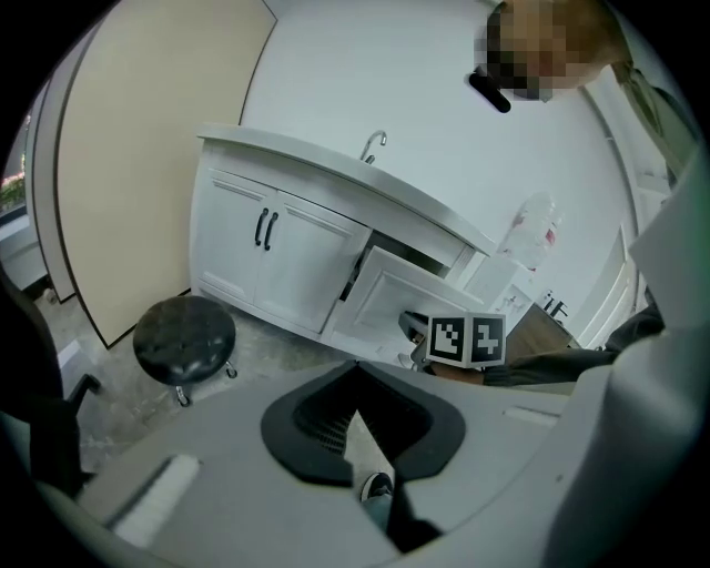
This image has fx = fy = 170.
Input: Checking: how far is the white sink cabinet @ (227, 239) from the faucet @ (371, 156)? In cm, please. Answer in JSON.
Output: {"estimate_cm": 66.3}
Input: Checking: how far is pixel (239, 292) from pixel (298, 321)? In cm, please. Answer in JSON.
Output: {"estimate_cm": 26.4}
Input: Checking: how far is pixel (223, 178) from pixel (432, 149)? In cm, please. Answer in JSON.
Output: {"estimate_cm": 92.3}
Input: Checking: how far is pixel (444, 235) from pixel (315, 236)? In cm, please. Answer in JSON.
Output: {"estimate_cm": 37.7}
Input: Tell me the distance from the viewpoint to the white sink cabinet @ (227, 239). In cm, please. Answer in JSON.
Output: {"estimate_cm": 48.4}
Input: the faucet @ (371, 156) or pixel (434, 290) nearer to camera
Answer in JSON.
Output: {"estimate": "pixel (434, 290)"}
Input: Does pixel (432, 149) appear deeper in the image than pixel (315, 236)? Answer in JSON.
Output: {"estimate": true}
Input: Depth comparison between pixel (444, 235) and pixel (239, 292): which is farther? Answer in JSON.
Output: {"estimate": "pixel (239, 292)"}
